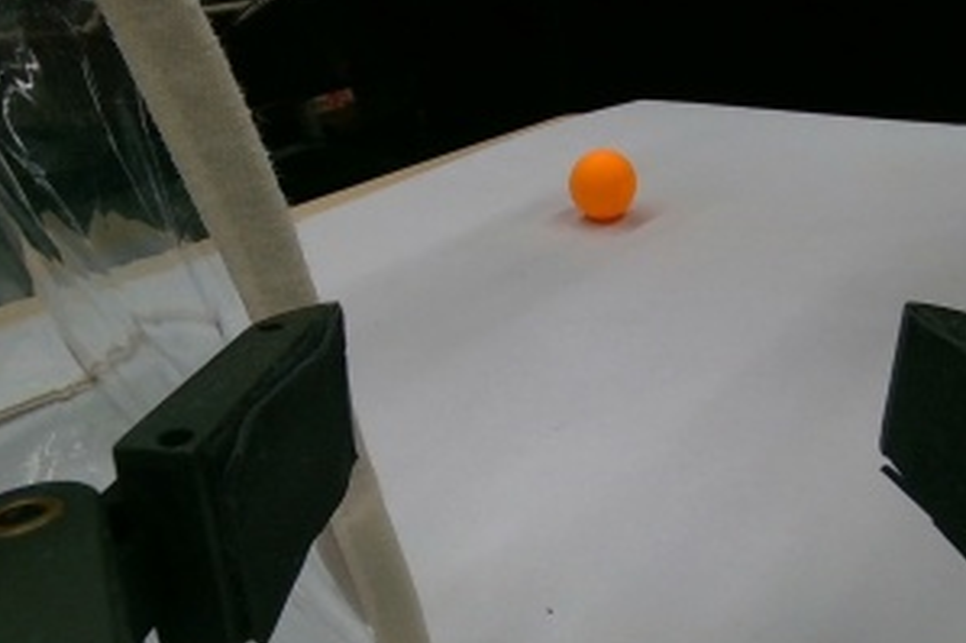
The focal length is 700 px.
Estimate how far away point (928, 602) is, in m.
0.18
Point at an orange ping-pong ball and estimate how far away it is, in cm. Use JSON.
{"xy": [602, 182], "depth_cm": 40.4}
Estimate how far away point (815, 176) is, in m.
0.48
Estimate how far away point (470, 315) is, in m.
0.34
